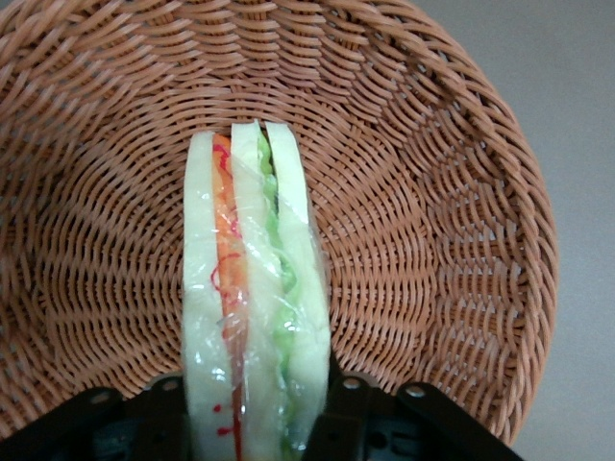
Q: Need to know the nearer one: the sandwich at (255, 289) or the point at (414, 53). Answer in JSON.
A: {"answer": "sandwich at (255, 289)"}
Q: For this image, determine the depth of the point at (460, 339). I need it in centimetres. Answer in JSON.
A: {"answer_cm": 19.8}
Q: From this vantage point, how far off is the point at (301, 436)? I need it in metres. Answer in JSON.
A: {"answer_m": 0.120}
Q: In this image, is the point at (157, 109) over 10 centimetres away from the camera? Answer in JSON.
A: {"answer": true}
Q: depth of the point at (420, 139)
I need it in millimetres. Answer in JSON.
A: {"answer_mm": 186}
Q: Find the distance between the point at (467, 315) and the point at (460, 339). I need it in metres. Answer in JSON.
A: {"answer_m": 0.014}
